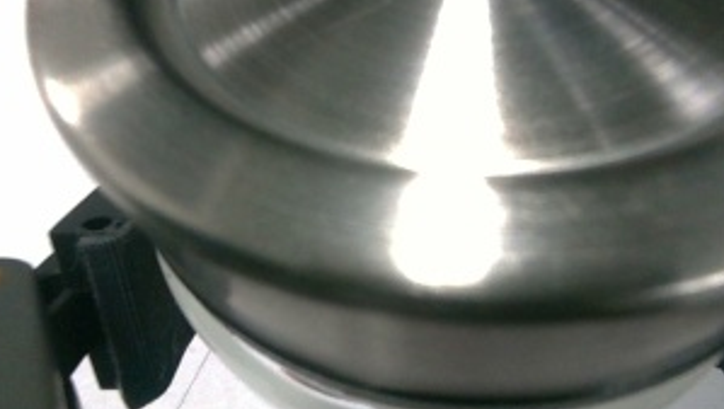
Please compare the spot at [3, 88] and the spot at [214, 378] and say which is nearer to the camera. the spot at [214, 378]
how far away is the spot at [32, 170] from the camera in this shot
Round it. ~0.21 m
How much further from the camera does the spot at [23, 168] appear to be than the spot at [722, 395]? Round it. ~0.04 m
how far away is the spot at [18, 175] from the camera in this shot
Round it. ~0.21 m
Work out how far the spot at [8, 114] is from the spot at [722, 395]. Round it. ~0.29 m
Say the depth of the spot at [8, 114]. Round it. ~0.22 m
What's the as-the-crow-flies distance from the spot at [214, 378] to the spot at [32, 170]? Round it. ~0.11 m
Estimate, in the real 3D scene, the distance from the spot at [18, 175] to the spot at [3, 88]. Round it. ~0.05 m
